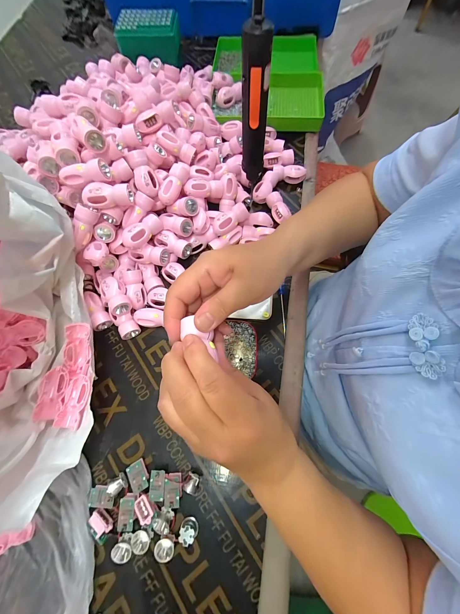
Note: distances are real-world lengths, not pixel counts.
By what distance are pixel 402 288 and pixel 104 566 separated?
0.476 meters

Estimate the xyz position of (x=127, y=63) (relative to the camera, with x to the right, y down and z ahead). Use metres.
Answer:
(-0.211, -0.506, 0.476)

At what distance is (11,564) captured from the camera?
330mm

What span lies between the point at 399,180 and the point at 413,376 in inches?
8.26

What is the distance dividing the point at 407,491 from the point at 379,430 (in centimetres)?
4.0

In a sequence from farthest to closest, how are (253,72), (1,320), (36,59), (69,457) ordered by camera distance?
(36,59), (1,320), (69,457), (253,72)

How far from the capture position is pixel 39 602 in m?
0.321

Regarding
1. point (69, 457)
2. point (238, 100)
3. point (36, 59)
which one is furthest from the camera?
point (36, 59)

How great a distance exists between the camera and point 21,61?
2.154 ft

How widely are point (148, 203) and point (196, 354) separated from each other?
0.984 feet

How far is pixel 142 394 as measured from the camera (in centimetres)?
38.3

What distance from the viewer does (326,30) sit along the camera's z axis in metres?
0.683

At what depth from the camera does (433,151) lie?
0.213 m

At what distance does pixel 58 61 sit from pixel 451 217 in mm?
1005

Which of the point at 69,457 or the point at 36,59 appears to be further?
the point at 36,59

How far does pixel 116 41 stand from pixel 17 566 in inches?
36.45

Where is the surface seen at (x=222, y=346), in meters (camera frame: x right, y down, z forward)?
(-0.006, 0.035, 0.227)

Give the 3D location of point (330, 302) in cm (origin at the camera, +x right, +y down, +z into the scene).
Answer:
(16.2, -0.9, 37.7)

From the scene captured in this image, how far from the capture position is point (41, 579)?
1.069ft

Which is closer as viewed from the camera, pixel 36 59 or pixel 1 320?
pixel 1 320

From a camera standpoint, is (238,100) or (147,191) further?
(238,100)

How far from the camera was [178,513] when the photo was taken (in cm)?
33.8

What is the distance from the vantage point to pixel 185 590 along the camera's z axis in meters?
0.316
